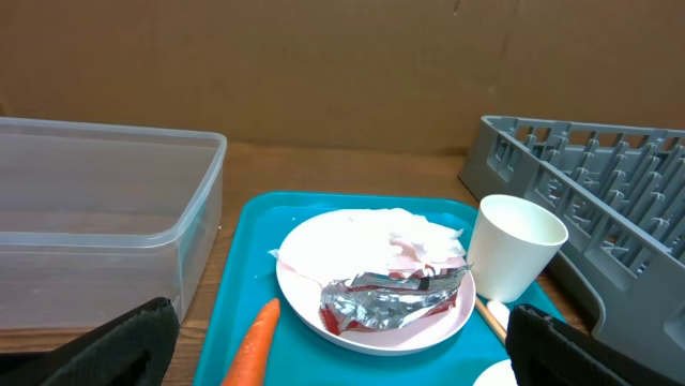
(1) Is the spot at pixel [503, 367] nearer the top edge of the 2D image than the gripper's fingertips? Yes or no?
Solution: No
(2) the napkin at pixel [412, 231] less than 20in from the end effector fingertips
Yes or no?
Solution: Yes
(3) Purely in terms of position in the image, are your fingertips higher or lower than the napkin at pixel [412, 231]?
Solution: Lower
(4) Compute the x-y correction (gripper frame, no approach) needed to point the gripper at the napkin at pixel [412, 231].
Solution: 2.8in right; 4.6in down
